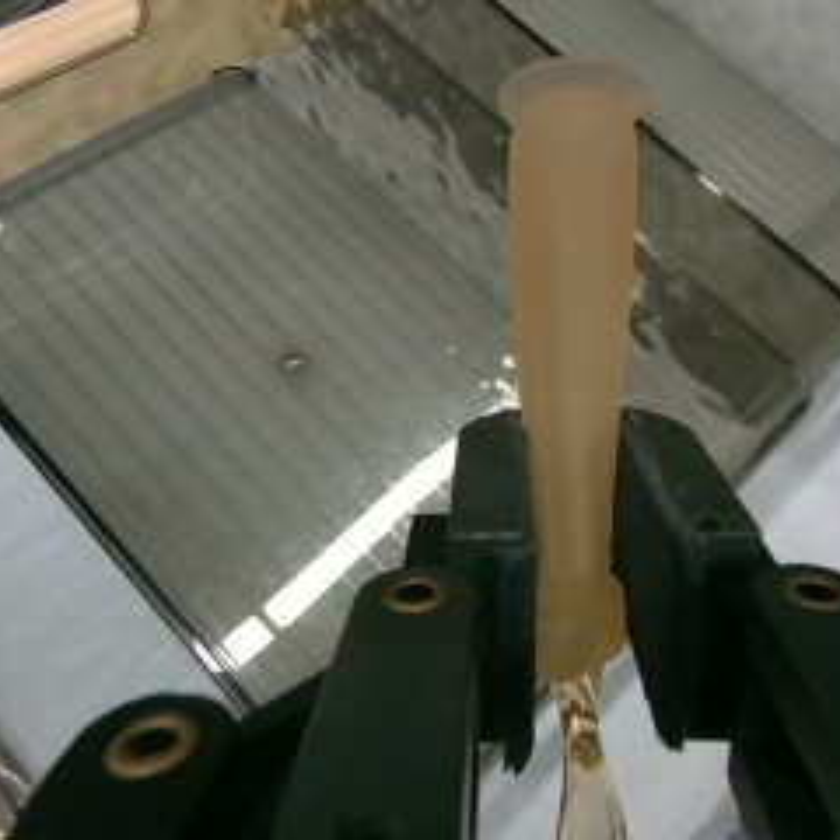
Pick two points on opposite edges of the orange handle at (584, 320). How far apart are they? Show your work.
Physical span ≈ 6.6 cm
Endpoints: (568, 62), (607, 656)
Apparent span = √((607 - 568)² + (656 - 62)²) = 595 px
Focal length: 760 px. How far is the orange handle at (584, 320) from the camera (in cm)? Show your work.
Distance = focal length · physical span / apparent span = 760 · 6.6 / 595 = 8.4 cm
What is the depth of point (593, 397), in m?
0.082
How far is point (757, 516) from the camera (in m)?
0.265
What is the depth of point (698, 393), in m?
0.233
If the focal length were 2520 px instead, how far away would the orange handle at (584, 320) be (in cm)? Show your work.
Distance = focal length · physical span / apparent span = 2520 · 6.6 / 595 = 28.0 cm
